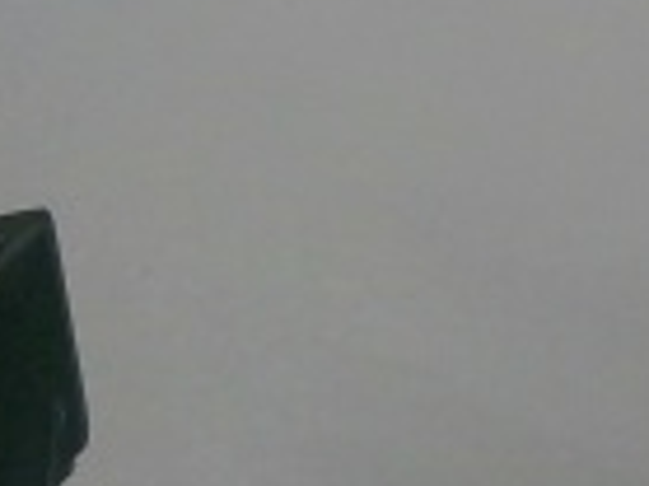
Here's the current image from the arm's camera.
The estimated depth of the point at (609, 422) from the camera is 0.184 m.
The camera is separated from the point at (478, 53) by 0.269 m.
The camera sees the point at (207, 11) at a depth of 0.296 m.
